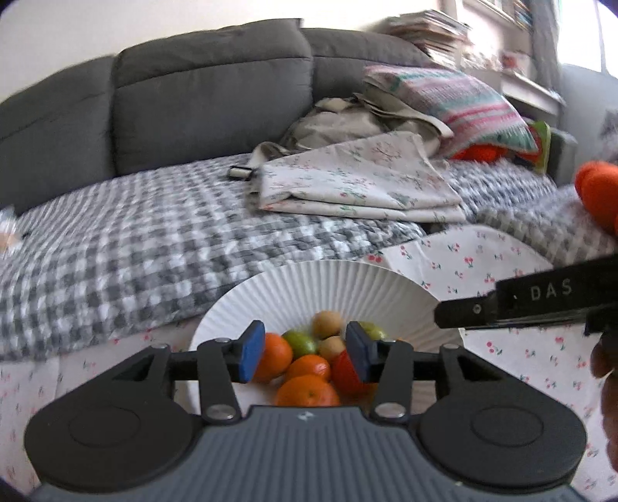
> camera to the fruits near (306, 389) distance pls
I need it in cm. Round it. Tell me briefly.
It's 16 cm away.
> Is the spot at (199, 182) out past 20 cm from the camera? Return a boolean.
true
> How far is the spot at (393, 400) located from the fruits near (306, 389)? I need it in cm. Round it. Tell me briefly.
Somewhere around 11 cm.
> does the white bowl near (328, 281) sit further than 67 cm away from the lens
Return a boolean.
false
> i need the depth for the spot at (157, 38)
I need it in cm. Round it. Tell me briefly.
About 66 cm from the camera.
